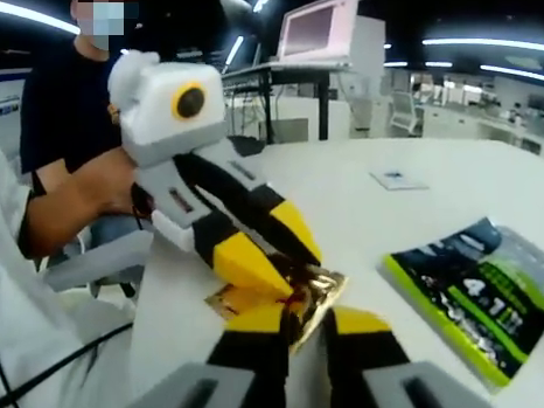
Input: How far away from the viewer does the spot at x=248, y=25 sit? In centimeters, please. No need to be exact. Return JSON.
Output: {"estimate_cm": 124}
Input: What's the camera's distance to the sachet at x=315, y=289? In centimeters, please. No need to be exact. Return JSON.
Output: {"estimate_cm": 14}
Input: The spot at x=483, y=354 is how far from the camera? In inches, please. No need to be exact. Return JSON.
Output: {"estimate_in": 3}
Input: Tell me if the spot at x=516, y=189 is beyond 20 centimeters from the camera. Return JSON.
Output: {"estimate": true}
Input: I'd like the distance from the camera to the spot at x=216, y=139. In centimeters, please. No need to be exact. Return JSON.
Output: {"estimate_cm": 19}
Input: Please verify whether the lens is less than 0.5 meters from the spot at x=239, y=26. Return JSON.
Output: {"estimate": false}
